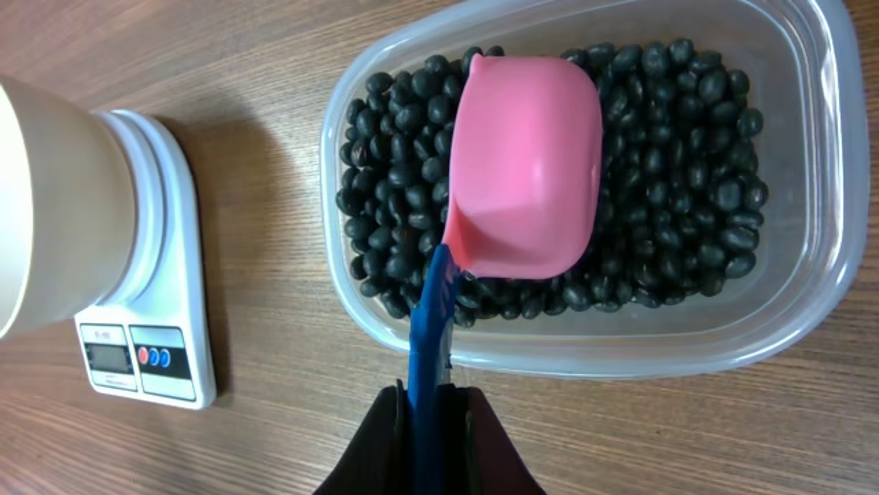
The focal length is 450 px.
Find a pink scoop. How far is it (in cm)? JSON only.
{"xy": [526, 142], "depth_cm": 11.9}
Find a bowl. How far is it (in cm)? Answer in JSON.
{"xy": [786, 40], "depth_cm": 11.2}
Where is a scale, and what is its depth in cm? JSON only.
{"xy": [142, 330], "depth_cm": 32.5}
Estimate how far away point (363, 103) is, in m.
0.164
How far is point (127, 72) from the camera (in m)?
0.356
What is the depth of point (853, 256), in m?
0.103
